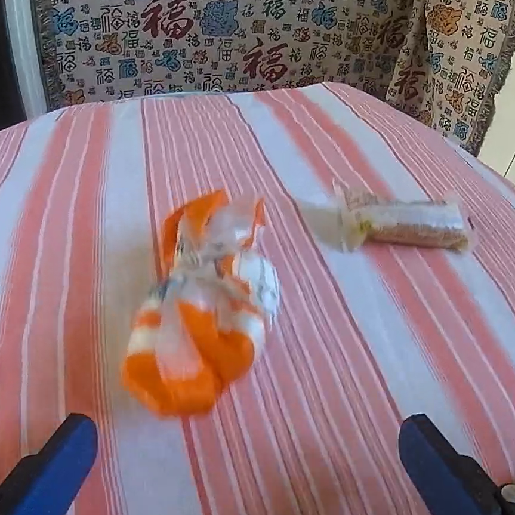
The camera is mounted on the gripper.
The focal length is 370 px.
Would a 8 cm slot accommodate the orange-and-white crumpled wrapper near [203, 315] widthwise?
Yes.
How far is it from the orange-and-white crumpled wrapper near [203, 315] over to the striped tablecloth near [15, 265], in cm? Leave out the unit.
12.5
Please give distance of the pale yellow snack-bar wrapper near [403, 223] from the patterned blanket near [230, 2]. [cm] Leave out the unit.
78.0
When you look at this picture and think about how far things are from the camera, which would you say is nearer, the patterned blanket or the striped tablecloth?
striped tablecloth
